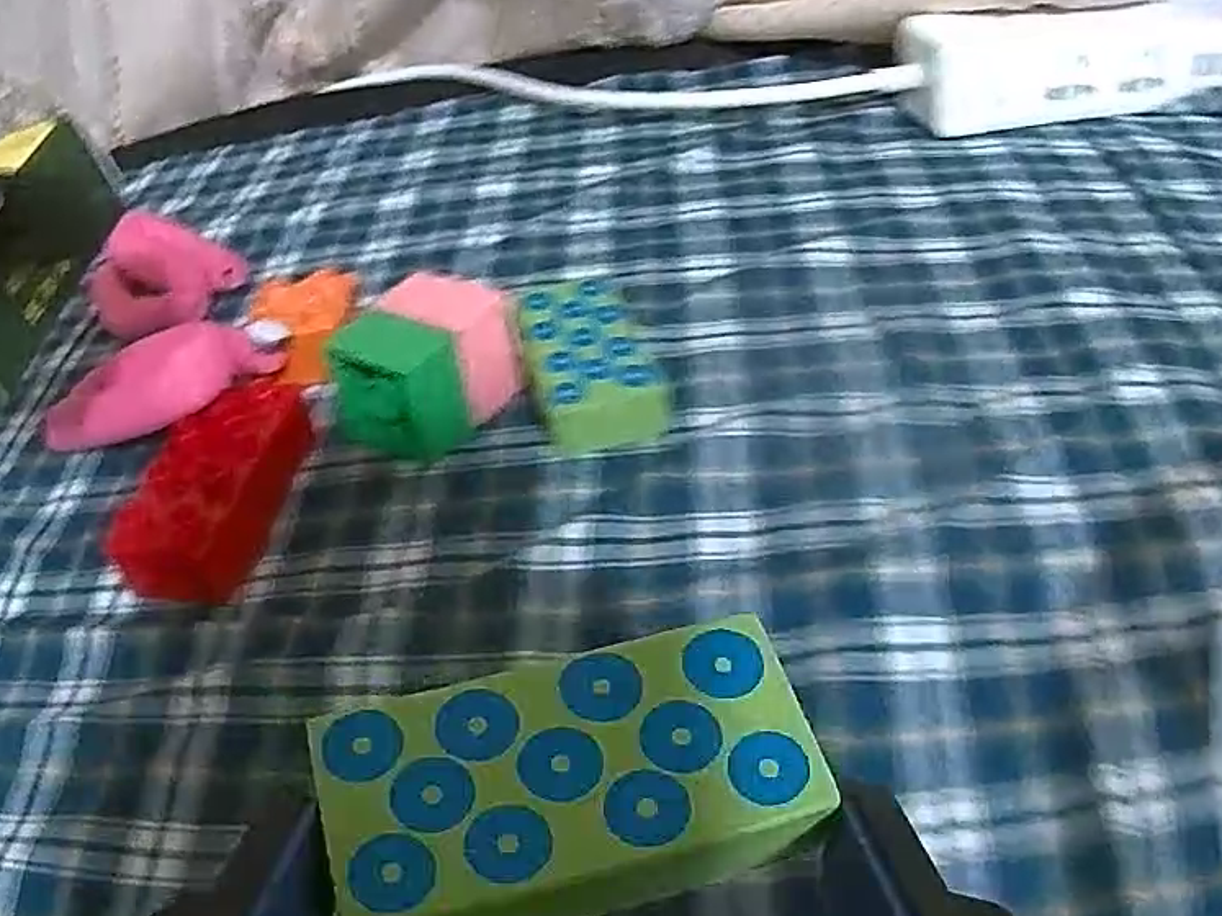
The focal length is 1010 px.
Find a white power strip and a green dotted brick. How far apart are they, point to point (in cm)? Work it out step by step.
White power strip: at (993, 71), depth ~ 33.5 cm
Green dotted brick: at (548, 794), depth ~ 11.2 cm
Difference across the image ~ 26.5 cm
Depth difference = 33.5 - 11.2 = 22.3 cm
Distance = sqrt(difference across the image**2 + depth difference**2) = sqrt(26.5**2 + 22.3**2) = 34.6 cm
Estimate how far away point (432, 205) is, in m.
0.36
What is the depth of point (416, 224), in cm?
35.2
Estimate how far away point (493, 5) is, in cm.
42.6
